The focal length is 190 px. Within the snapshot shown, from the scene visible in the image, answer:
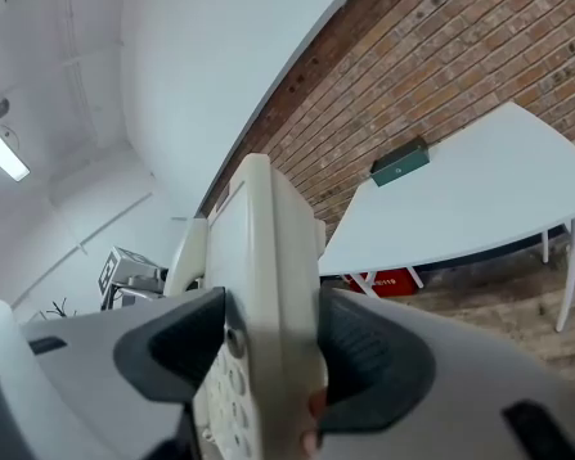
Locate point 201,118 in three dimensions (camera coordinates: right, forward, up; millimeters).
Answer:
(-600, 1126, 764)

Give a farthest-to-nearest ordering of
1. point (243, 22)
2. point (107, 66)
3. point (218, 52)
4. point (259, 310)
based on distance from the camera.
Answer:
point (107, 66) > point (218, 52) > point (243, 22) > point (259, 310)

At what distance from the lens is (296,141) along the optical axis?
3.463 feet

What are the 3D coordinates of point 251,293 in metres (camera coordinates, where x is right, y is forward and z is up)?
(-0.015, 0.081, -0.027)

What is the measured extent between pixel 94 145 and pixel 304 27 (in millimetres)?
3070

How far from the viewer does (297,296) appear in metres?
0.091

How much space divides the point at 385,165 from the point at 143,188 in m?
3.029

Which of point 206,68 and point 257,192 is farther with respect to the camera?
point 206,68

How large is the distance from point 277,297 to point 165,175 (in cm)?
268.6

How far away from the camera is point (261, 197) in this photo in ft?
0.296

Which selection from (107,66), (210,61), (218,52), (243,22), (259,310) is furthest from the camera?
(107,66)

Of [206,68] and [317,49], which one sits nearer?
[317,49]

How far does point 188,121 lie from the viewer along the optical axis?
1215mm

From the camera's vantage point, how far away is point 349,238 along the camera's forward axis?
0.726 meters

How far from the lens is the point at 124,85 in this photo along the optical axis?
1344 millimetres

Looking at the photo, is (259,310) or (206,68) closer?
(259,310)

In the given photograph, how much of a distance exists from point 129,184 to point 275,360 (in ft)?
10.647

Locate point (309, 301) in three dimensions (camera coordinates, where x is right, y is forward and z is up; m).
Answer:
(0.011, 0.094, -0.035)

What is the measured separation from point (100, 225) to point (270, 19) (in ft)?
9.869

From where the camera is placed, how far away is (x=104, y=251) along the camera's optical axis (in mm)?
1982

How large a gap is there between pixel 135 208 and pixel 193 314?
10.070ft

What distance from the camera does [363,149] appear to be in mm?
882

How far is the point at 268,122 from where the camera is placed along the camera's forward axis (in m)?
1.055
